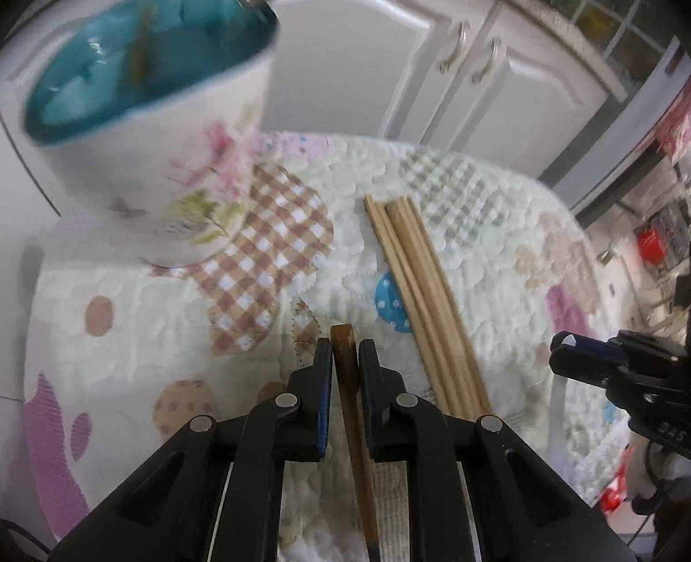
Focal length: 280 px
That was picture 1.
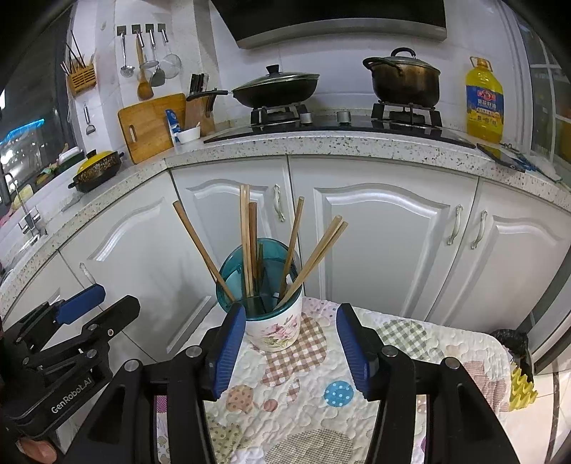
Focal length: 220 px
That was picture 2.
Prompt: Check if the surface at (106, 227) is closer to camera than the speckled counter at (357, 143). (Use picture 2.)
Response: No.

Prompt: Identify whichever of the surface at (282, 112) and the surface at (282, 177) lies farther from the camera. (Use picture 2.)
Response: The surface at (282, 112).

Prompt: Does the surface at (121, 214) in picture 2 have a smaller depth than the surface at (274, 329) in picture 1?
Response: No.

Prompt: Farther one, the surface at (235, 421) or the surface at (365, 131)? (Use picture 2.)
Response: The surface at (365, 131).

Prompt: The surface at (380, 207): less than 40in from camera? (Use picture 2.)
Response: Yes.

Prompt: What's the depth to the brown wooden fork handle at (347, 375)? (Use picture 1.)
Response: About 4.6in.

